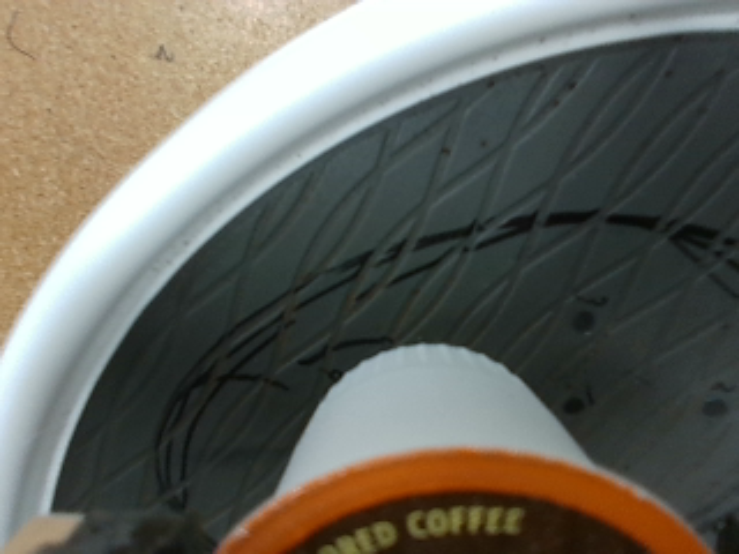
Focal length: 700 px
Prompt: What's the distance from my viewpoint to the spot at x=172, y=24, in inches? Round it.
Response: 11 in.

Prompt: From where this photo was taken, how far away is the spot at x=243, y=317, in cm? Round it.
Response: 13 cm.

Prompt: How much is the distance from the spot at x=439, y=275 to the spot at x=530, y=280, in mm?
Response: 16 mm.

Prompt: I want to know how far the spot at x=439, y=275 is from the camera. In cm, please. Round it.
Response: 13 cm.

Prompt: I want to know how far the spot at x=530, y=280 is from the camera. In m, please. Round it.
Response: 0.12 m.

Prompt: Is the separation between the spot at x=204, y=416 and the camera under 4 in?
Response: No.

